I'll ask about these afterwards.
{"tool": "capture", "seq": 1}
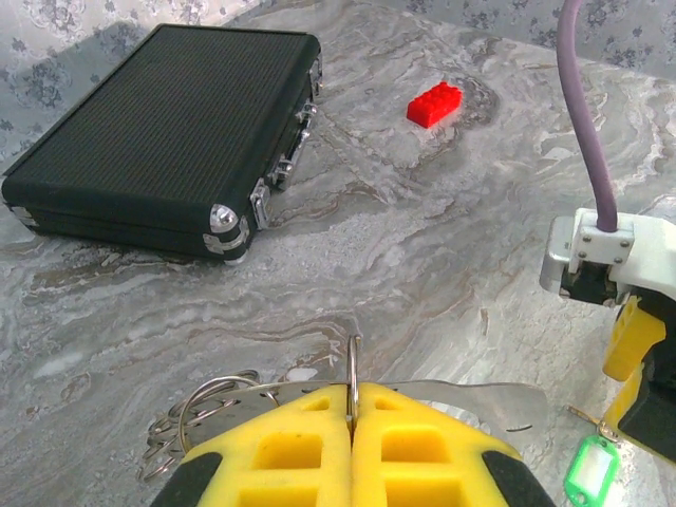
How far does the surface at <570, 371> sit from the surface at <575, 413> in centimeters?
3.1 cm.
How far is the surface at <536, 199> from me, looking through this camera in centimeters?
40.6 cm.
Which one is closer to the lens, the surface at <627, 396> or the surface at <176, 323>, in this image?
The surface at <627, 396>.
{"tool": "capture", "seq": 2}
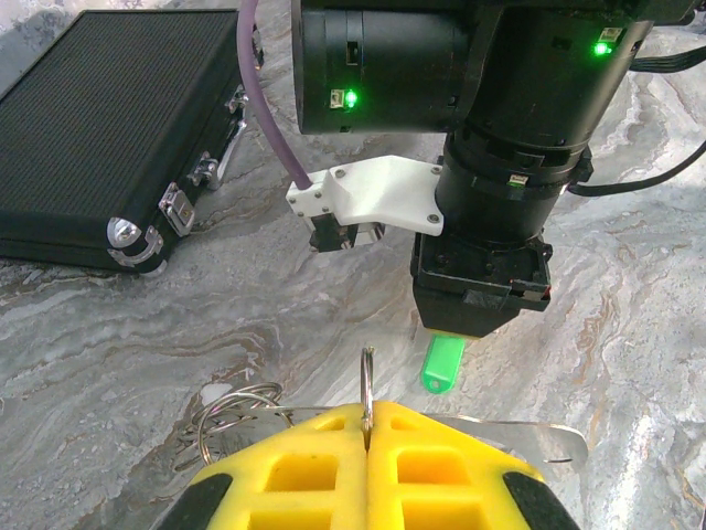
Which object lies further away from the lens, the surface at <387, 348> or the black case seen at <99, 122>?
The black case seen at <99, 122>.
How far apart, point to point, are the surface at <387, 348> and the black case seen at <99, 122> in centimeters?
30.3 cm.
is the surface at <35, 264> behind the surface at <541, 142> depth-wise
Yes.
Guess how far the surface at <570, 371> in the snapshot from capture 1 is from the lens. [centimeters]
30.0 cm.
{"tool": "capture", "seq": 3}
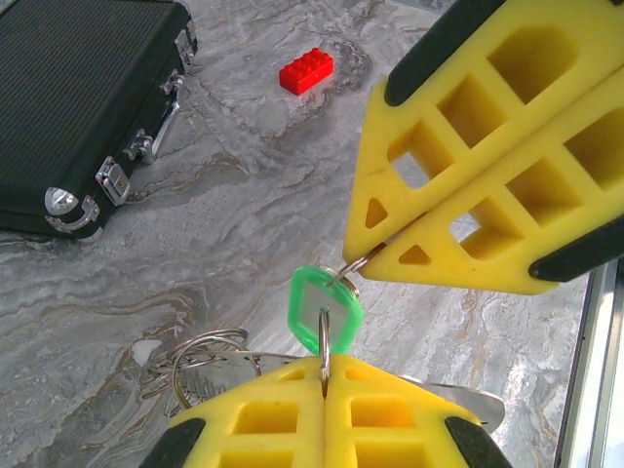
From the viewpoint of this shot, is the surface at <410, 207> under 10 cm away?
Yes.
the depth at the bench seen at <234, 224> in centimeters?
35.3 cm.
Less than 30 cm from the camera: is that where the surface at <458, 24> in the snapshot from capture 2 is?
Yes.
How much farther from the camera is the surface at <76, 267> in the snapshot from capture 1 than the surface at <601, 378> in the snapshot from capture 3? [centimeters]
7.1 cm.
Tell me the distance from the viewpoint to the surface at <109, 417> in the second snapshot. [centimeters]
29.4 cm.
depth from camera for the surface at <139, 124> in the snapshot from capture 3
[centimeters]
36.6 cm.
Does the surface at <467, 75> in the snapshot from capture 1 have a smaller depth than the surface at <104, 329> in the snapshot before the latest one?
No.
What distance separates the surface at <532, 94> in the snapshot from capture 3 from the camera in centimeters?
7.1 cm.
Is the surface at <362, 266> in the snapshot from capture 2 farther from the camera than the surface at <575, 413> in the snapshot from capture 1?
Yes.
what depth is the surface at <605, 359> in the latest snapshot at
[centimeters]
29.4 cm.
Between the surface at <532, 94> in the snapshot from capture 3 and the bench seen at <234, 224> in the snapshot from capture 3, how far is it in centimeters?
30.6 cm.
